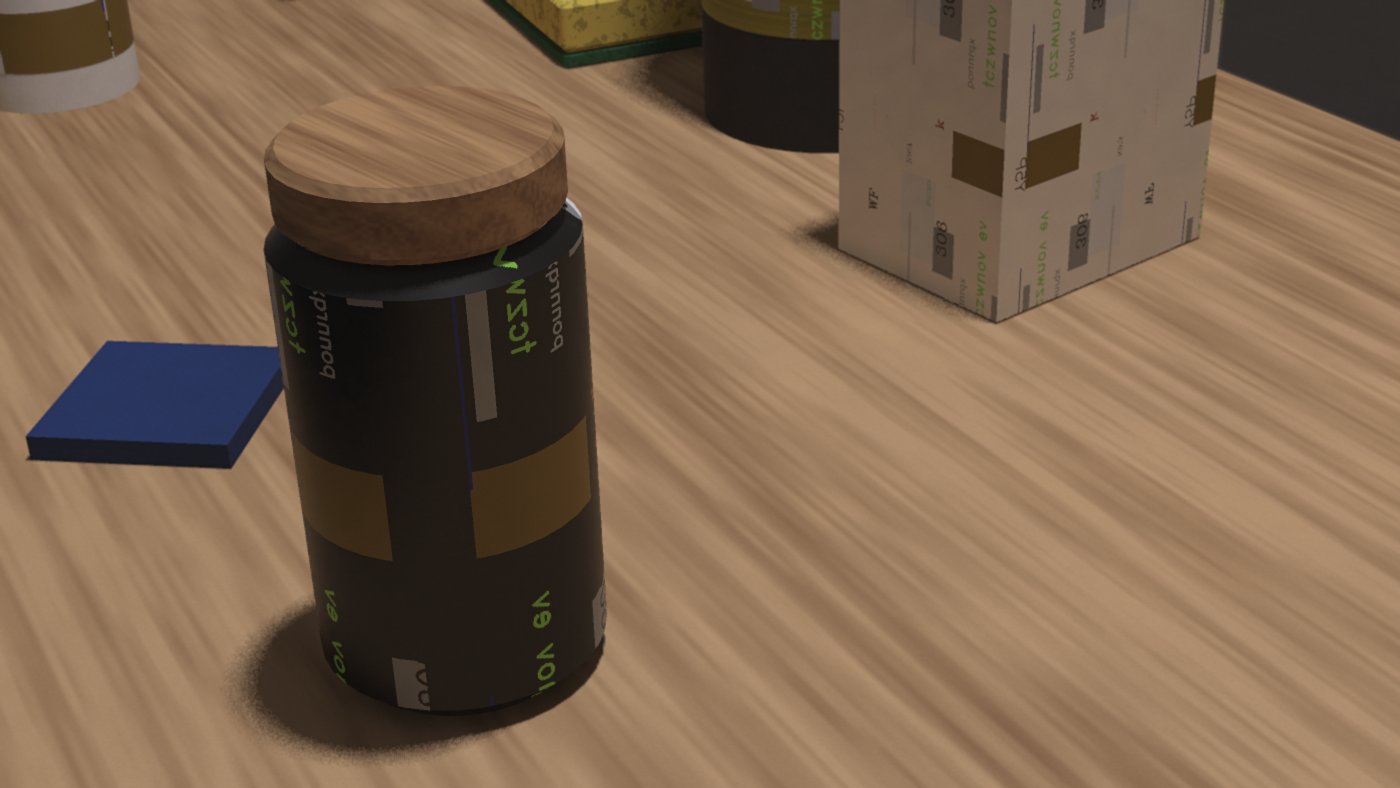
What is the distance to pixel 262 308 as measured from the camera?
577 millimetres

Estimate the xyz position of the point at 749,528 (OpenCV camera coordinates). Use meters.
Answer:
(0.012, 0.032, 0.466)

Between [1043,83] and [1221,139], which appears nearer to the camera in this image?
[1043,83]

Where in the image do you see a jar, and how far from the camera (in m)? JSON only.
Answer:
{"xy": [439, 393], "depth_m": 0.364}

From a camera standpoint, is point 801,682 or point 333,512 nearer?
point 333,512

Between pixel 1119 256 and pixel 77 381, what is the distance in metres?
0.29

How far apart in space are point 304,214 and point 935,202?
246 millimetres

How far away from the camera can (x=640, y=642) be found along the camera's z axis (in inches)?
16.82

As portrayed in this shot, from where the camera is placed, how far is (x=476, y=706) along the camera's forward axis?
399mm

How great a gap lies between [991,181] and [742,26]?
0.504 feet

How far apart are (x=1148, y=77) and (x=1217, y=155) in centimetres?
11.2

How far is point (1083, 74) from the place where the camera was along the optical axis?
1.768 ft

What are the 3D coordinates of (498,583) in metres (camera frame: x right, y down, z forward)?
(-0.039, 0.037, 0.387)

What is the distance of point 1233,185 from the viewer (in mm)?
636

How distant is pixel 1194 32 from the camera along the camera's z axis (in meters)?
0.56

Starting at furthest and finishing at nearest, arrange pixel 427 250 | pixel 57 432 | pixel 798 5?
1. pixel 798 5
2. pixel 57 432
3. pixel 427 250

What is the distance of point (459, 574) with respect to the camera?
383 millimetres

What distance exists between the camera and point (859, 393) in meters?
0.52
